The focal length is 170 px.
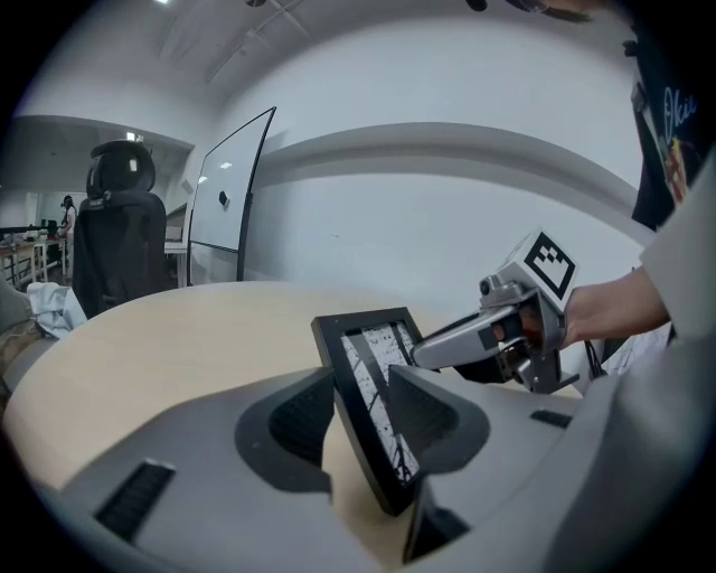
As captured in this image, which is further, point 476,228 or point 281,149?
point 281,149

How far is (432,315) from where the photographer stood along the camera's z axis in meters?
0.572

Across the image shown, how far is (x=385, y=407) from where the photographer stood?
0.112 m

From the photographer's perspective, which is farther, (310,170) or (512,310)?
(310,170)

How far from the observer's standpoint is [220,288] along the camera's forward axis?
0.476 m

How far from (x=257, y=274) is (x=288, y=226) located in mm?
491

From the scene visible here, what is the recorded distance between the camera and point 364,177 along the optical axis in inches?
30.54

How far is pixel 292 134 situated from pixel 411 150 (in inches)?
27.59

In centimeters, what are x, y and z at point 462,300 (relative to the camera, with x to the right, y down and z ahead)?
(43.8, 6.1, 64.2)

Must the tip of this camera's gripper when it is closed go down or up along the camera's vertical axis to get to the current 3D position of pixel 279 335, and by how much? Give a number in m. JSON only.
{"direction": "down", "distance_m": 0.042}

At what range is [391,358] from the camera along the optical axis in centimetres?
13.7

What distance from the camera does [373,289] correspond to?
818 mm

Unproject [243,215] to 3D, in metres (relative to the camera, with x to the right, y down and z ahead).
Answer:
(-0.607, -0.374, 0.752)

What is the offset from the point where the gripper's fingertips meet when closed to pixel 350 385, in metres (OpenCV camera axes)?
(-0.013, 0.018, 0.001)

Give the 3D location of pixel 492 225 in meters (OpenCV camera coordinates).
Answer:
(0.546, -0.247, 0.557)

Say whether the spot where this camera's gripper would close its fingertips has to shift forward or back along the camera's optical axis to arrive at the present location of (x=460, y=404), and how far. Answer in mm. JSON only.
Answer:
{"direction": "back", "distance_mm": 60}

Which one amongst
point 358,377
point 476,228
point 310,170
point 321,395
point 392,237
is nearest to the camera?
point 321,395

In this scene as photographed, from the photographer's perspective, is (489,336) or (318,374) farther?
(489,336)

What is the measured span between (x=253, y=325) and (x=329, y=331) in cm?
28.1

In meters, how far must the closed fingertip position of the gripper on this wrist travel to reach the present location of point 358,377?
0.018

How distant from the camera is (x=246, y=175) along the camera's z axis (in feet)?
2.464

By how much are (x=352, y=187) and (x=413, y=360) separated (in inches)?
34.98

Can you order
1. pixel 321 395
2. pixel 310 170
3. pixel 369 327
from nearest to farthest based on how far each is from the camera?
1. pixel 321 395
2. pixel 369 327
3. pixel 310 170

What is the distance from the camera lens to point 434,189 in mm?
643

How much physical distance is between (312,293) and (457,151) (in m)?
0.876

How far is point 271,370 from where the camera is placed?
20.7cm

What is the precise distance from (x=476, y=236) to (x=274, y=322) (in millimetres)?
765
